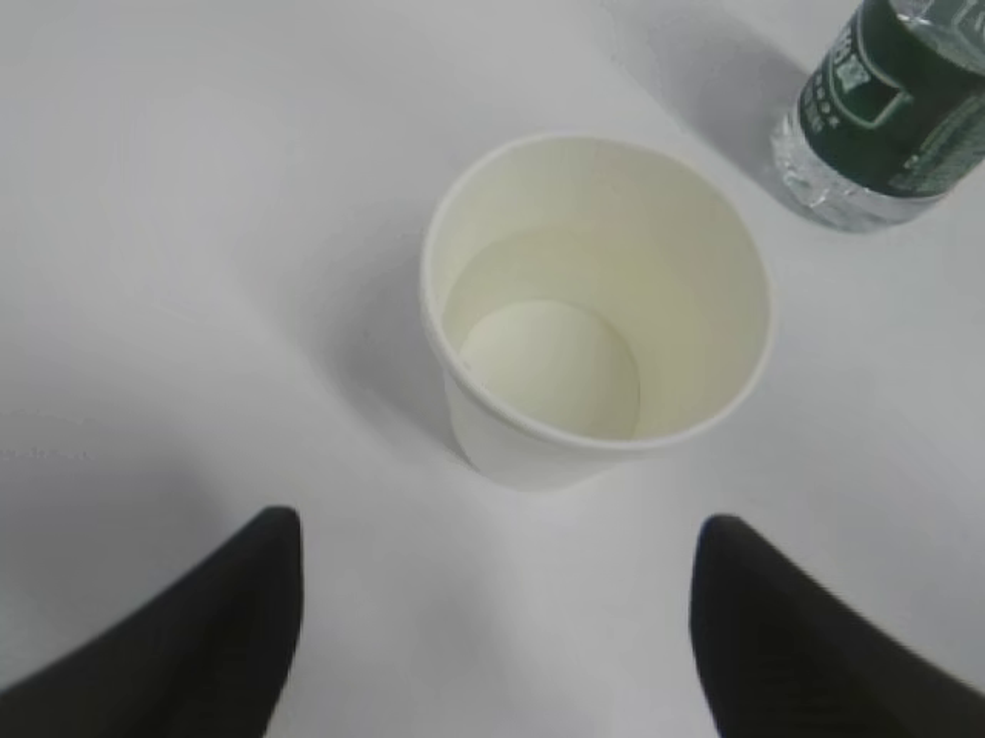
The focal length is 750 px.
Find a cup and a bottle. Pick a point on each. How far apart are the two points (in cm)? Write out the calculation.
Cup: at (596, 295), depth ≈ 23.2 cm
Bottle: at (881, 134), depth ≈ 23.3 cm
Difference across the image ≈ 10.0 cm
Depth difference = 23.3 - 23.2 = 0.1 cm
Distance = √(difference across the image² + depth difference²) = √(10.0² + 0.1²) = 10.0 cm
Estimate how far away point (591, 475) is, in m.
0.215
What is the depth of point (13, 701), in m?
0.066
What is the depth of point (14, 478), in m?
0.207
